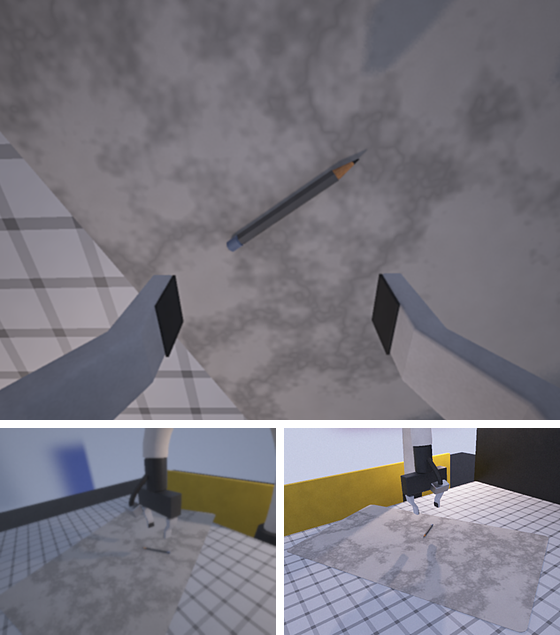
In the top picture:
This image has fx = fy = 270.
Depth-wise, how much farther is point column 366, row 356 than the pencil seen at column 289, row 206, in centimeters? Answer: ~5 centimeters
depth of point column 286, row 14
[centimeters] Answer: ~13 centimeters
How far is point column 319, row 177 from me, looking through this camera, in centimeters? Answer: ~16 centimeters
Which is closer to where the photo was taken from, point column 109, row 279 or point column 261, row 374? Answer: point column 109, row 279
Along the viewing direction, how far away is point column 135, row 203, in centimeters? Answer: ~17 centimeters
